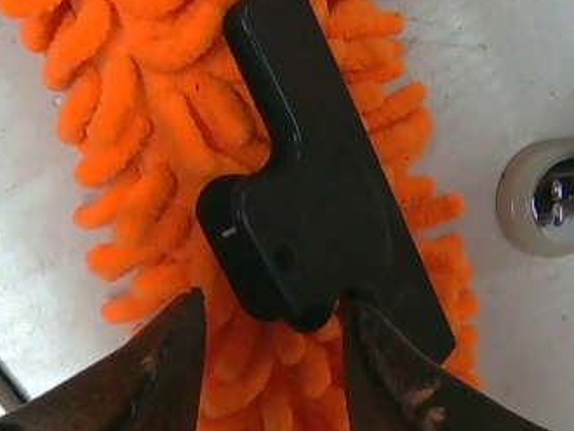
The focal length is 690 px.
Compare the point at (280, 339) with the point at (479, 242): which one is closer to the camera? The nearer one is the point at (280, 339).
Please determine how far apart the point at (47, 155) and the point at (119, 155) are. roughly 37 mm
Which has the larger depth value, the point at (122, 407) or the point at (47, 155)? That would be the point at (47, 155).
